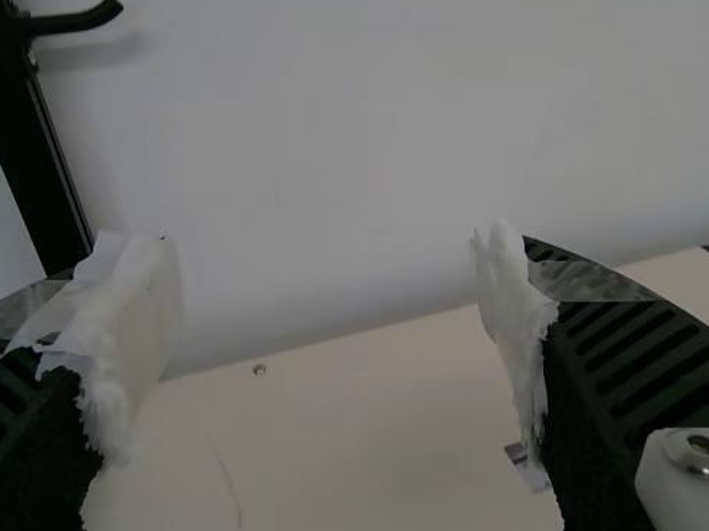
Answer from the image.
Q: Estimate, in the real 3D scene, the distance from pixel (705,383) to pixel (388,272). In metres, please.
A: 0.600
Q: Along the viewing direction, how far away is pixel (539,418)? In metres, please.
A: 0.097
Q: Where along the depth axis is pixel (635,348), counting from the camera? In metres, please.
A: 0.087
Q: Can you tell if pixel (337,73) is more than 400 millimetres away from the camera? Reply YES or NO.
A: YES
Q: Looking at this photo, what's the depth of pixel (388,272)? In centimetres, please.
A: 67.9
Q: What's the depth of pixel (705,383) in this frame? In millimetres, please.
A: 79
